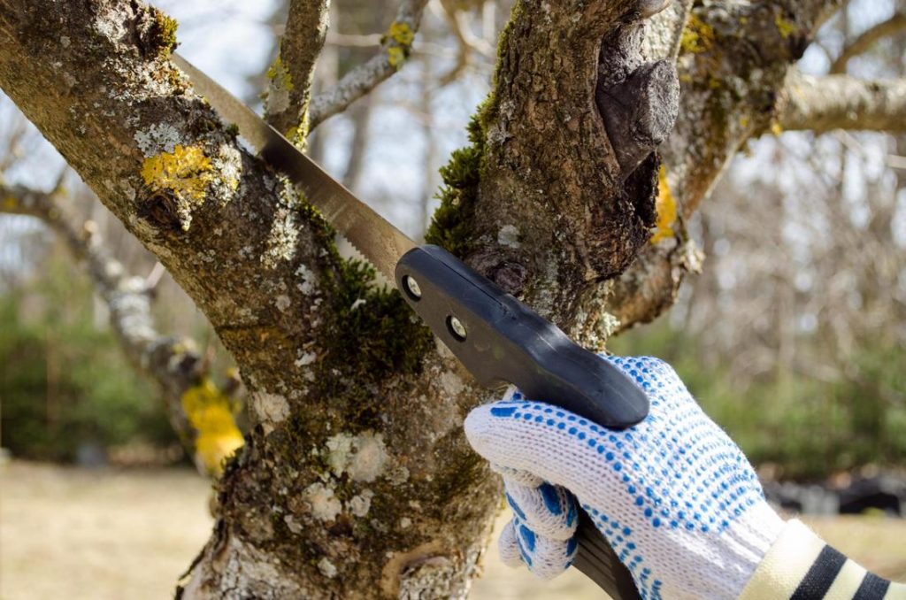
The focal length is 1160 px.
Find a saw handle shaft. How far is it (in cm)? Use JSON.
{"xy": [514, 341], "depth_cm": 54.1}
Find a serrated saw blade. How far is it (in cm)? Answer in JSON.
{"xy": [308, 177], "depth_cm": 63.2}
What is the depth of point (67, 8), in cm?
55.1
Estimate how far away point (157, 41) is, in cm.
58.0
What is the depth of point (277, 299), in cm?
60.7
